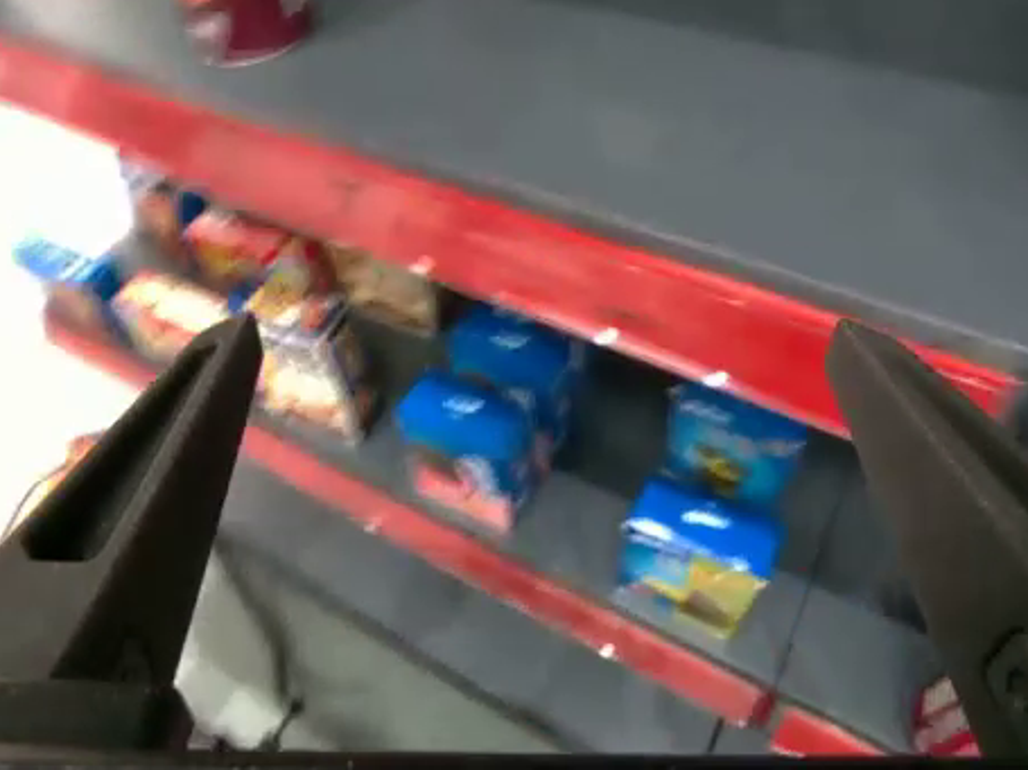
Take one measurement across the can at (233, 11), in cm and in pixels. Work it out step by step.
Physical span ≈ 5.9 cm
Opposite edges: (186, 11), (310, 11)
Apparent span = 310 - 186 = 124 px
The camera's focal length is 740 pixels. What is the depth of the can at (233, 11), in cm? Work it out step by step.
Depth = focal length × physical span / apparent span = 740 × 5.9 / 124 = 35.2 cm
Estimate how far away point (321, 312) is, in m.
0.59
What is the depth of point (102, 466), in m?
0.09
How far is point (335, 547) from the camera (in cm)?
105.0
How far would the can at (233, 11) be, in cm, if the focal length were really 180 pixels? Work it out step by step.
Depth = focal length × physical span / apparent span = 180 × 5.9 / 124 = 8.6 cm
